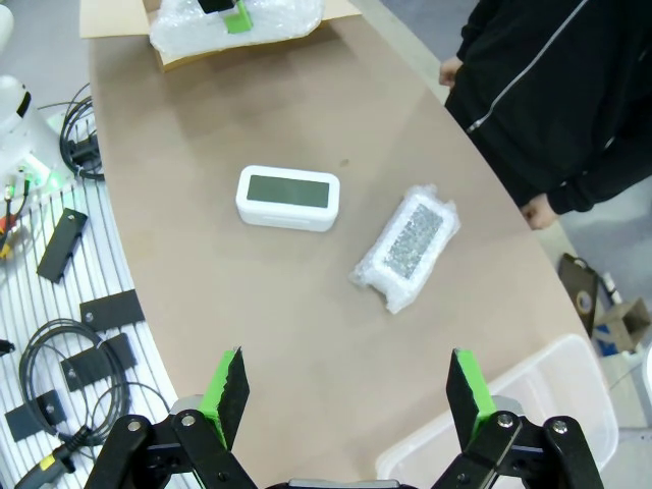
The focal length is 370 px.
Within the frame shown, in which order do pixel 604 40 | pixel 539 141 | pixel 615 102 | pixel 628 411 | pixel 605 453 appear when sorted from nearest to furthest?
1. pixel 605 453
2. pixel 604 40
3. pixel 615 102
4. pixel 539 141
5. pixel 628 411

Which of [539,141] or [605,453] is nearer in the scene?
[605,453]

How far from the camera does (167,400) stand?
0.545 m

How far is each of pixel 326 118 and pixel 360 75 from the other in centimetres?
13.2

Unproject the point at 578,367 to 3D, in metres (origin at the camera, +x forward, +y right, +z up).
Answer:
(0.411, 0.349, -0.158)

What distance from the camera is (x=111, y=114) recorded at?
0.555 metres

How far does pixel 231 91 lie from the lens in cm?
59.4

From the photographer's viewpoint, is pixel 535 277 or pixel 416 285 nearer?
pixel 416 285

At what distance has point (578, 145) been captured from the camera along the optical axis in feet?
1.724

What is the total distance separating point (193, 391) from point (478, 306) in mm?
411

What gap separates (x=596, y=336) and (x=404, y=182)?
1631 millimetres

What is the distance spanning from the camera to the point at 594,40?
0.392 m

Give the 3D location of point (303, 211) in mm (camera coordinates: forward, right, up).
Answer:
(477, -30, 54)

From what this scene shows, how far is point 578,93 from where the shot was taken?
46.0 centimetres

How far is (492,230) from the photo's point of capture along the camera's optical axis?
553 millimetres

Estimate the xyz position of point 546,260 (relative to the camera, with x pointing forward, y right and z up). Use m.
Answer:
(0.549, 0.373, -0.013)

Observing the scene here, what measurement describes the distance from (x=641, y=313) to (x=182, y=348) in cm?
201.6

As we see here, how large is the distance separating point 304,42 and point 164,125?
0.324 m

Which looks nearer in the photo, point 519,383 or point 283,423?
point 283,423

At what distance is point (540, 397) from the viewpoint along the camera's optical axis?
476 millimetres

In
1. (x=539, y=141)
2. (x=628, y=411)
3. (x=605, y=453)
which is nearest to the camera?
(x=605, y=453)

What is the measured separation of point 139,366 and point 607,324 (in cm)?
189.0

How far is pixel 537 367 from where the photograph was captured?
0.485 meters
